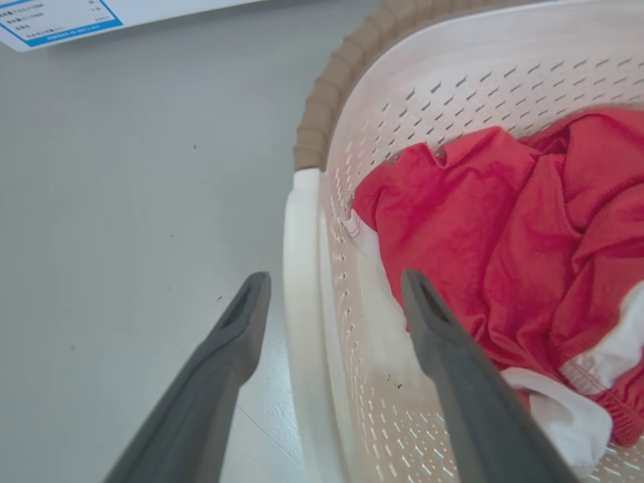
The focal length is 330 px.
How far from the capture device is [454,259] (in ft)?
0.695

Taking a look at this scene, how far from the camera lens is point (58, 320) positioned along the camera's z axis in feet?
0.851

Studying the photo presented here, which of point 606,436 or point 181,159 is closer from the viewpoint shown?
point 606,436

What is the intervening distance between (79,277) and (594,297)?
34.3cm

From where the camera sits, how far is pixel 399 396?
226mm

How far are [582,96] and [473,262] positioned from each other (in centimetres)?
11.5

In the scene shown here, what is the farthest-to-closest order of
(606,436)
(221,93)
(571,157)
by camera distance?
(221,93) → (571,157) → (606,436)

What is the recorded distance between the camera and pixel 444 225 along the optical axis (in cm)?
20.7

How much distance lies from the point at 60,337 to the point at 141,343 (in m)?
0.065

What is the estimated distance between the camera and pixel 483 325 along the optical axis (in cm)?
20.5

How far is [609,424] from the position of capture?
144 millimetres

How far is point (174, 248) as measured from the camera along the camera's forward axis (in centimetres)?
25.5

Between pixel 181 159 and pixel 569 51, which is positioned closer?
pixel 569 51

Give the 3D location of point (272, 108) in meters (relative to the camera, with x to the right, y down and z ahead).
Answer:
(-0.036, -0.098, 0.240)

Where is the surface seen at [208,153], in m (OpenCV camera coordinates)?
(-0.085, -0.066, 0.249)

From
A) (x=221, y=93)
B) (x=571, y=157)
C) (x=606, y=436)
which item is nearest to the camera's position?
(x=606, y=436)

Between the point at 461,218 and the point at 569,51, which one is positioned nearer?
the point at 569,51

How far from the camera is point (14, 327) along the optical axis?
251 mm

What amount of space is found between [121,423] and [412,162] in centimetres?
28.9

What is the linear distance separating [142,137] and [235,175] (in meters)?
0.071

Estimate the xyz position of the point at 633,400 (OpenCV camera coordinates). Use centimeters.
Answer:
(16.4, 8.4, 16.0)

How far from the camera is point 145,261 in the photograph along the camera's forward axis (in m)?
0.256

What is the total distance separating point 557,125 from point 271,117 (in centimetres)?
19.2
